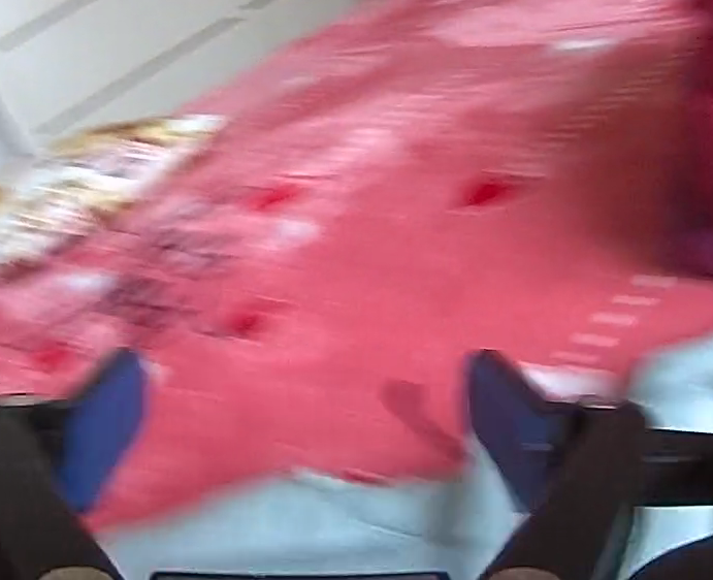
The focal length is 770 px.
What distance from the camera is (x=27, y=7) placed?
1.925 metres

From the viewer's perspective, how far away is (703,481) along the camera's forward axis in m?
0.087

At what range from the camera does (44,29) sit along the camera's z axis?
1.956m

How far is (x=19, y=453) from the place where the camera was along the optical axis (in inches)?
3.26

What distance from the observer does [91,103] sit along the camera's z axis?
6.710ft

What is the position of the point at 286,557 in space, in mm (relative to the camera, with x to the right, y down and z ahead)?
(-21, 81, 221)

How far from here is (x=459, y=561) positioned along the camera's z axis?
19.9 centimetres

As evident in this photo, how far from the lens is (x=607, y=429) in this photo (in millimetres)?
93

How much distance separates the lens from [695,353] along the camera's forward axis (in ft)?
0.720

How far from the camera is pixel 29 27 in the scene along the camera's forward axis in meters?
1.936
